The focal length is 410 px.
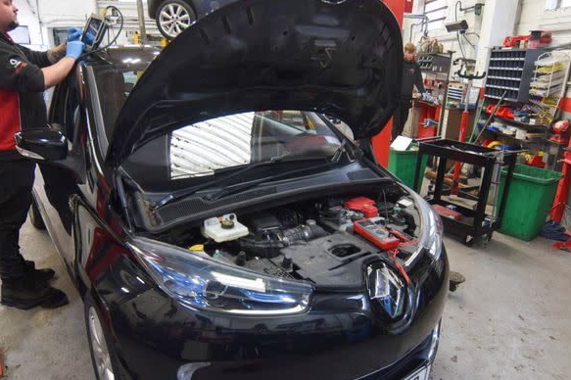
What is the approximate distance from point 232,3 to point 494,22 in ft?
16.6

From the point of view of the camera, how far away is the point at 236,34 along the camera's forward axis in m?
1.37

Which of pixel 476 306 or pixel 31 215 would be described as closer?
pixel 476 306

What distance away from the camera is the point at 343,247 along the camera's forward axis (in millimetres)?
1515

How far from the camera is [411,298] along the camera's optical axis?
132 centimetres

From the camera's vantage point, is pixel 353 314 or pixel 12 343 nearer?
pixel 353 314

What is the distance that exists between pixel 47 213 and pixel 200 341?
184 cm

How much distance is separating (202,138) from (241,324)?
1.02m

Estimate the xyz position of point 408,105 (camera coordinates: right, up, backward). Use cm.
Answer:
(141, 96, -470)

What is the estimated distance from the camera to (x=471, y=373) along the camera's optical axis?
6.23ft

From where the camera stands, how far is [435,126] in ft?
20.2

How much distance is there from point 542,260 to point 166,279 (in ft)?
10.1

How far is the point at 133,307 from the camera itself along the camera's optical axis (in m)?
1.20

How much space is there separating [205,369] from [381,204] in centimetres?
112

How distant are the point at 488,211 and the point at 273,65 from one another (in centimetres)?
330

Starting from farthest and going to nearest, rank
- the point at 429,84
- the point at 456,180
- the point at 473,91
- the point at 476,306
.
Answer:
the point at 429,84 → the point at 473,91 → the point at 456,180 → the point at 476,306

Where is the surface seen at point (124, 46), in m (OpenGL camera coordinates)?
(-0.88, 0.78, -2.30)

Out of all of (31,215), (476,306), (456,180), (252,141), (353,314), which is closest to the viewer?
(353,314)

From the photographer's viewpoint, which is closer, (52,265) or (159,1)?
(52,265)

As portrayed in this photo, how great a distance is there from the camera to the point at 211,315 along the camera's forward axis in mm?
1121

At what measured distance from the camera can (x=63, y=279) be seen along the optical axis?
2.68 meters

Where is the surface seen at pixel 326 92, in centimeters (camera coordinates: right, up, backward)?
(19, 45, -190)

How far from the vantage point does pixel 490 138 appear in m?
5.08
